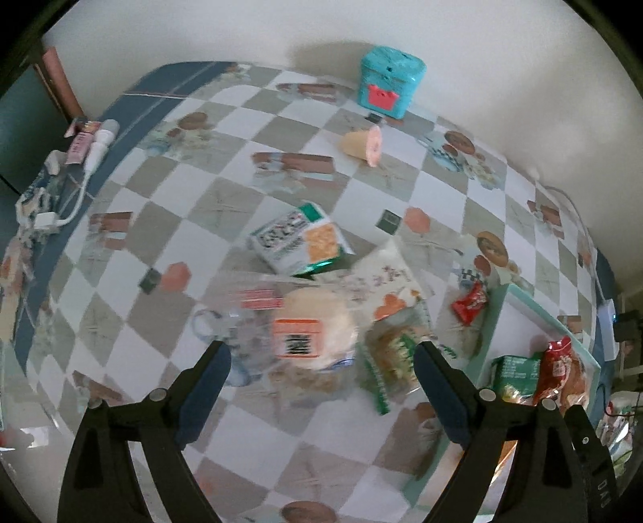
What depth does the camera see the spot at pixel 458,225 at?
238 millimeters
how far between the spot at pixel 385,354 and the table at 201,169
267 millimeters
I want to know how far the table at 201,169 is from the camera.
240 millimeters
Distance from camera to the spot at pixel 482,155: does it exceed 600 millimeters?
No
The spot at pixel 276,478 or the spot at pixel 319,198: which one is nearer the camera?
The spot at pixel 276,478
